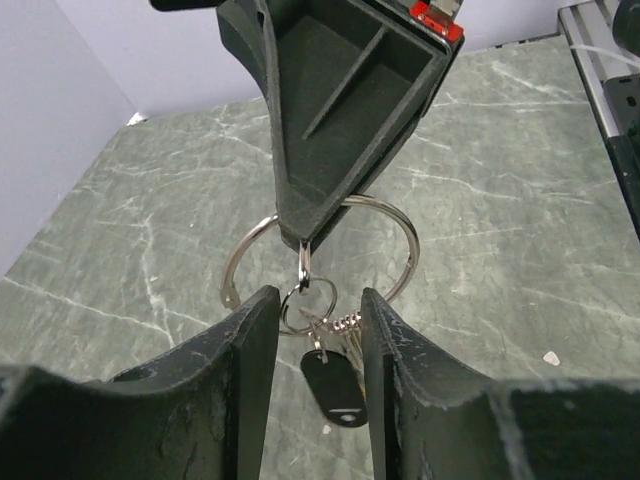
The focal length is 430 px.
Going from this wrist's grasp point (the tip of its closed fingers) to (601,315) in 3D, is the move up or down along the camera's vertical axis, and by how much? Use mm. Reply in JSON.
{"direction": "down", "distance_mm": 33}

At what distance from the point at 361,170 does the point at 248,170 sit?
41.9 cm

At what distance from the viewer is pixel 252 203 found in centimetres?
49.8

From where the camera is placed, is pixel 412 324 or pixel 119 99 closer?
pixel 412 324

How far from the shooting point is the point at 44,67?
25.67 inches

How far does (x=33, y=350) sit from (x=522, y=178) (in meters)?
0.519

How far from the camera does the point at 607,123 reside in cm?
39.2

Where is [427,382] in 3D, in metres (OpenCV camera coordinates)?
(0.018, 0.023, 0.069)

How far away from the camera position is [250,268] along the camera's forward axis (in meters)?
0.430

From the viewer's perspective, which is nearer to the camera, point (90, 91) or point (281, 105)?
point (281, 105)

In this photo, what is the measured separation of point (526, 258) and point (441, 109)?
23.3 centimetres

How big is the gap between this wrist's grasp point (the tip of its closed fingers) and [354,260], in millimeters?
244

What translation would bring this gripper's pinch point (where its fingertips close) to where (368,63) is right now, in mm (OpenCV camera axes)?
(17, -81, 3)

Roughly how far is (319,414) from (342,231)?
176mm

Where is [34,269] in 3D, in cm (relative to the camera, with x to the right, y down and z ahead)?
(-36.3, 3.8, 56.0)

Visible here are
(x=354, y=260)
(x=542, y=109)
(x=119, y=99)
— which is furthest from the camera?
(x=119, y=99)

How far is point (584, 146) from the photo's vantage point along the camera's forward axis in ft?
1.272

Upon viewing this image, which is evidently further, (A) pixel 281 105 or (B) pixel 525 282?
(B) pixel 525 282

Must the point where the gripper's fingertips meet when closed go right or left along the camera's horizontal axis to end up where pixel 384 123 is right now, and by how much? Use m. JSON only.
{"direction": "right", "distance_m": 0.023}

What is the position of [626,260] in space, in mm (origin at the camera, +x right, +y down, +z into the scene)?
(224, 15, 304)

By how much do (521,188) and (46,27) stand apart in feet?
2.320

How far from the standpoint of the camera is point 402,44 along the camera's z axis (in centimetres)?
15.0

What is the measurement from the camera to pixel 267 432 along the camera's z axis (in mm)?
312

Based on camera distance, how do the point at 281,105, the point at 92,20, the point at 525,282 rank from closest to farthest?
the point at 281,105, the point at 525,282, the point at 92,20

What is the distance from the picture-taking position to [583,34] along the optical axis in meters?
0.501

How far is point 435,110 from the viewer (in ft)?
1.639

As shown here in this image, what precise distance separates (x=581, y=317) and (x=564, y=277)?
0.035m
